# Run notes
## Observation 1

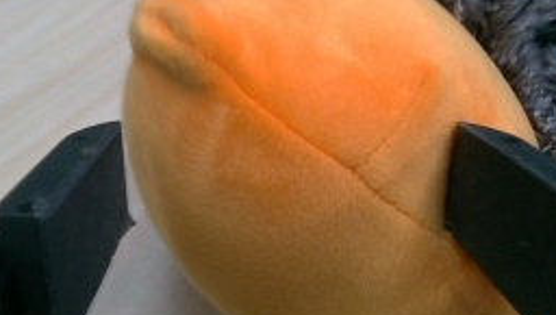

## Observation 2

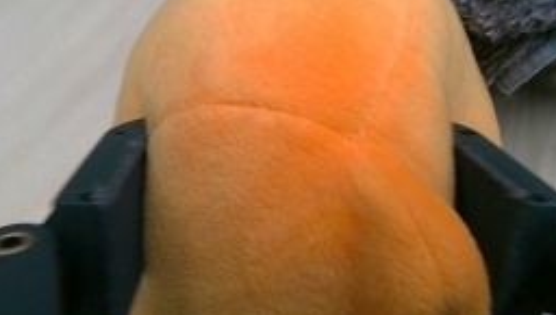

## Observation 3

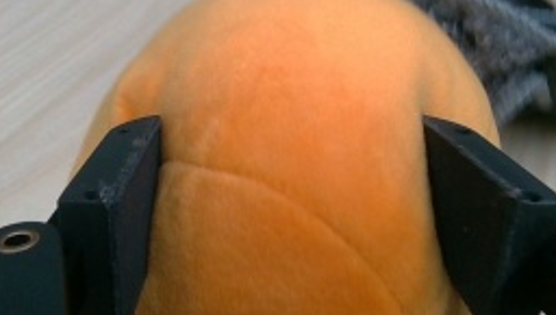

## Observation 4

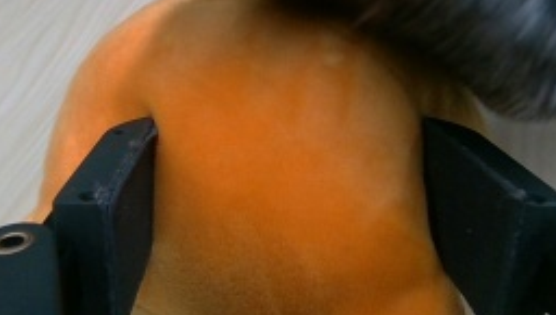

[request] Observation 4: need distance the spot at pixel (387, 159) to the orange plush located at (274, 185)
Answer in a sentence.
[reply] In the real scene, the spot at pixel (387, 159) and the orange plush located at (274, 185) are separated by 2.1 cm, point to point.
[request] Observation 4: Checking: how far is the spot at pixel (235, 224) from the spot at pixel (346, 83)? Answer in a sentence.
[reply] Measured point to point, the spot at pixel (235, 224) and the spot at pixel (346, 83) are 3.3 cm apart.
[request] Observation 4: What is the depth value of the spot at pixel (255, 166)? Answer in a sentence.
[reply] The spot at pixel (255, 166) sits 8.6 cm from the camera.
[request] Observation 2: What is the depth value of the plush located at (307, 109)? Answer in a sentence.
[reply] Along the camera's viewing axis, the plush located at (307, 109) is 7.5 cm out.
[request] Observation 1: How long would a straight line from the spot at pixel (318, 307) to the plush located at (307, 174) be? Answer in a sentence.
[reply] The distance of the spot at pixel (318, 307) from the plush located at (307, 174) is about 2.6 cm.
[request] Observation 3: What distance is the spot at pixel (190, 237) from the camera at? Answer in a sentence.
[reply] The camera is separated from the spot at pixel (190, 237) by 8.3 cm.
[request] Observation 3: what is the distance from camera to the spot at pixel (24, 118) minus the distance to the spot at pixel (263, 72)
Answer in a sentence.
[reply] The difference in camera distance, the spot at pixel (24, 118) minus the spot at pixel (263, 72), is 12.9 cm.
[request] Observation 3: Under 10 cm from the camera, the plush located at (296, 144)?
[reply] Yes.
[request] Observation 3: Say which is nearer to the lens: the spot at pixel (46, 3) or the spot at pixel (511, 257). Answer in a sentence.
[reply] Of the spot at pixel (511, 257) and the spot at pixel (46, 3), the one nearer the lens is the spot at pixel (511, 257).
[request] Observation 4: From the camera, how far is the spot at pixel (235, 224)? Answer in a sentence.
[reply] Along the camera's viewing axis, the spot at pixel (235, 224) is 8.6 cm out.
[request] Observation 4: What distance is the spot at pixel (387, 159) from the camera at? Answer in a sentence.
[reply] Measured from the camera, the spot at pixel (387, 159) is 8.8 cm away.
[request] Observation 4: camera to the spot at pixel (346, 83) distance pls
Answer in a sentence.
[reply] The estimated depth of the spot at pixel (346, 83) from the camera is 8.7 cm.
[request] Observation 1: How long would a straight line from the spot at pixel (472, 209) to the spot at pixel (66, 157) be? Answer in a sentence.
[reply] The real-world distance between the spot at pixel (472, 209) and the spot at pixel (66, 157) is approximately 7.5 cm.
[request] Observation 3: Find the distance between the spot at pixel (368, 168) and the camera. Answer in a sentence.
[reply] From the look of it, the spot at pixel (368, 168) is 8.5 cm from the camera.
